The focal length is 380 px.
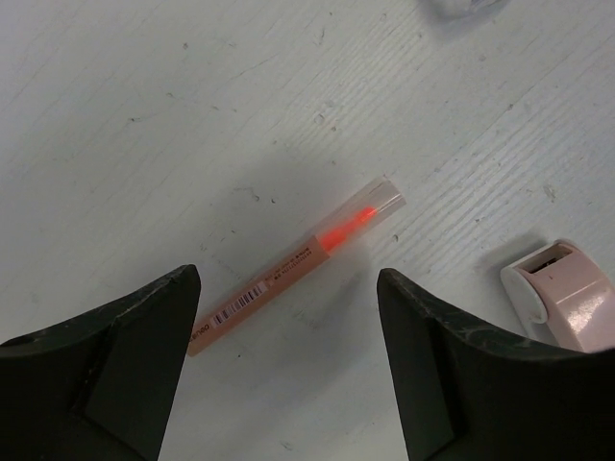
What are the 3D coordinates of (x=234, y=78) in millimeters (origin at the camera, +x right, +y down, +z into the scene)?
(-27, -64, 153)

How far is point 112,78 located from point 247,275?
0.099 m

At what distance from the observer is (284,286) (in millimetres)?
162

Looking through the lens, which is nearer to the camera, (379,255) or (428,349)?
(428,349)

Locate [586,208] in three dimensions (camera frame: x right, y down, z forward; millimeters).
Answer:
(125, -11, 162)

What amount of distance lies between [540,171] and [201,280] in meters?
0.154

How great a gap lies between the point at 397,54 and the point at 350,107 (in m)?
0.028

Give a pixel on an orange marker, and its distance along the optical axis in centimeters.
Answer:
(299,264), 15.8 centimeters

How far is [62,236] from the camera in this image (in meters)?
0.164

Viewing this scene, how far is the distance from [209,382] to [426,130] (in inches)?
5.85

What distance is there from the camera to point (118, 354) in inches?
3.39

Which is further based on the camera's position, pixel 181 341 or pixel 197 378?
pixel 197 378

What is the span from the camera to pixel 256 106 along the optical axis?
155mm

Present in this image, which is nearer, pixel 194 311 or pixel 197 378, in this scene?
pixel 194 311

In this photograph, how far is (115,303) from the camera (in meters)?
0.103

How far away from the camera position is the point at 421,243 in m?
0.165

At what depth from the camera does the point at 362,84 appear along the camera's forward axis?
154 mm

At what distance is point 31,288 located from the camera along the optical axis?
0.168 meters
